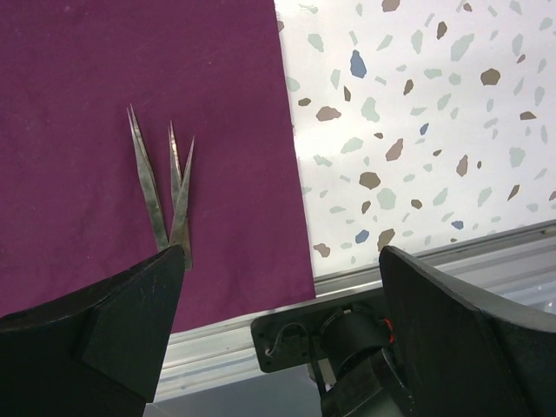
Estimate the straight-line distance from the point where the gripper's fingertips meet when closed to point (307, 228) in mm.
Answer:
173

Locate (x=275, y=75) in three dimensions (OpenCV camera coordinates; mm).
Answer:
(-7, -106, 260)

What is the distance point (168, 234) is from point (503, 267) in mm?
361

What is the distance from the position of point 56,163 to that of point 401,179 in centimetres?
28.9

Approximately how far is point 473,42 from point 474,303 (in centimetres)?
27.7

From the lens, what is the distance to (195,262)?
1.016 ft

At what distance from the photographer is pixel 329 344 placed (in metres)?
0.331

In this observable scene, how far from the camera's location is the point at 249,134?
274mm

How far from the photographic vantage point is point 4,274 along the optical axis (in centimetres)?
28.2

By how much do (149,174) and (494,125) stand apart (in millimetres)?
307

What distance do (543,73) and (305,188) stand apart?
236 millimetres

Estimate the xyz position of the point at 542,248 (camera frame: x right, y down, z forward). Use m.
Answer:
(0.291, 0.039, 0.382)

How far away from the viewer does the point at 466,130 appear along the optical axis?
30.9 cm

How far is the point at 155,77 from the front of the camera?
0.808 ft

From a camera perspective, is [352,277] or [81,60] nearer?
[81,60]

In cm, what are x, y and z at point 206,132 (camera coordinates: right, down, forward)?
(-6.2, -6.4, 26.7)

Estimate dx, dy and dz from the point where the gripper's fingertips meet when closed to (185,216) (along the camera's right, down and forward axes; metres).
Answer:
(-0.082, -0.016, 0.136)

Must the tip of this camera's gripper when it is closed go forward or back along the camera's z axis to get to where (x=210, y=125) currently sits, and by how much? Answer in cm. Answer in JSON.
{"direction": "forward", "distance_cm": 11.7}

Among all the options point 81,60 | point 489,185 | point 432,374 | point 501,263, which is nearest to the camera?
point 432,374

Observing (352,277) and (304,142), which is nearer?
(304,142)

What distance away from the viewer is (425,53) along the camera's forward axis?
27.6cm

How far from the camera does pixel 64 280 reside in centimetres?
29.1

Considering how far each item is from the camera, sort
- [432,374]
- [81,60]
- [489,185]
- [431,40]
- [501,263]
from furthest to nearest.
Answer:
[501,263]
[489,185]
[431,40]
[81,60]
[432,374]

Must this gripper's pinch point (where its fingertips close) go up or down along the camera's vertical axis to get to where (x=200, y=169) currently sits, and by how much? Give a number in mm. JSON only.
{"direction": "up", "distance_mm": 54}

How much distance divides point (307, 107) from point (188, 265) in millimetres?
173

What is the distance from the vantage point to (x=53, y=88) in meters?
0.237
